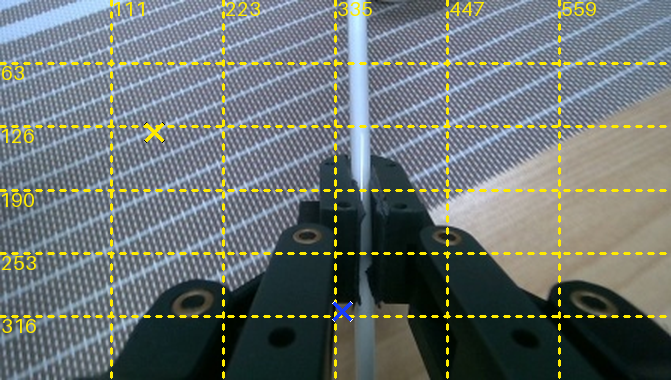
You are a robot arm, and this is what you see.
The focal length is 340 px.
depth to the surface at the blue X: 9 centimetres.
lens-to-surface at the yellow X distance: 13 centimetres.
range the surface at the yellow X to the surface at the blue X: 10 centimetres.
